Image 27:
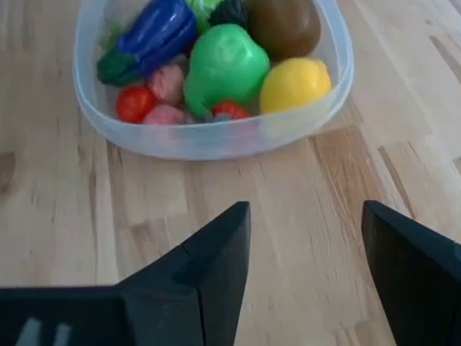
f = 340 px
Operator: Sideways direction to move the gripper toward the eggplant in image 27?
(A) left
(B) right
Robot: (A)
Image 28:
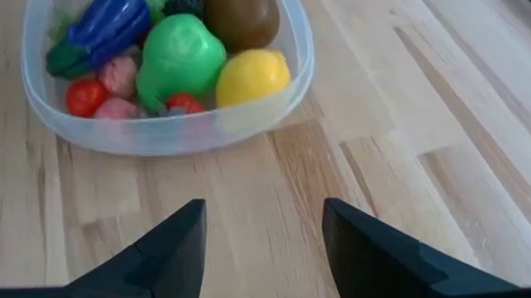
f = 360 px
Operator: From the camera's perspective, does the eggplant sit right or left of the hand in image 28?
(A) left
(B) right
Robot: (A)
